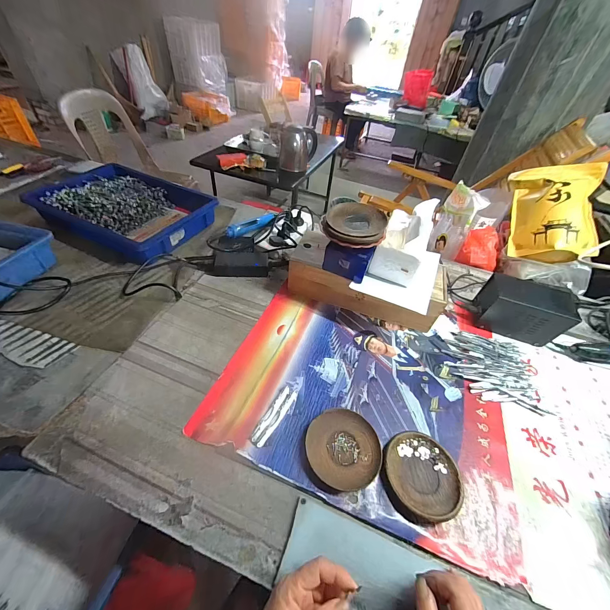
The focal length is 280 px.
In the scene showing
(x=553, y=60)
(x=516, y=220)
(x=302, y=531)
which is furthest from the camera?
(x=553, y=60)

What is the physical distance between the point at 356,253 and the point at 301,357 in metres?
0.23

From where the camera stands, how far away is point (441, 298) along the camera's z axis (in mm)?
562

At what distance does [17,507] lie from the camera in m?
0.46

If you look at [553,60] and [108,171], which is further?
[553,60]

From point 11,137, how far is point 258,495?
2.67 meters

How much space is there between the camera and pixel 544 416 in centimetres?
51.1

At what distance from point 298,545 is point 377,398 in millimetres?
249

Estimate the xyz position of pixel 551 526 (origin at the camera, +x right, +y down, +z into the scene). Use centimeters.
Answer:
(35.5, 32.0, 39.9)

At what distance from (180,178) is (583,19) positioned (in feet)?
5.95

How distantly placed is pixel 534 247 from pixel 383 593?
0.86m

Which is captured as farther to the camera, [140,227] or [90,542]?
[140,227]

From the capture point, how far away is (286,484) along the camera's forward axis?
395 mm

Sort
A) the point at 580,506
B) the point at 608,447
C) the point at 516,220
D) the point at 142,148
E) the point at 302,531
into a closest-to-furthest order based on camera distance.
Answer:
the point at 302,531
the point at 580,506
the point at 608,447
the point at 516,220
the point at 142,148

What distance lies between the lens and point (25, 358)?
0.48 metres

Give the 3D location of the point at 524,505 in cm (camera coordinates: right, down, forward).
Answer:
(32.4, 29.7, 40.9)

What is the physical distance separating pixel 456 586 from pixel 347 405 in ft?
0.81

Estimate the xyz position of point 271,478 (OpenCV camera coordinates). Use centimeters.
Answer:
(-4.9, 25.0, 40.0)

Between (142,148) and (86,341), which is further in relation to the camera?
(142,148)

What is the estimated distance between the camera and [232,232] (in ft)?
2.47

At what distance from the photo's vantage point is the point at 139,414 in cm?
44.3

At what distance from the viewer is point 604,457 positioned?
47.3 cm

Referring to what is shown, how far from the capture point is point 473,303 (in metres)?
0.67
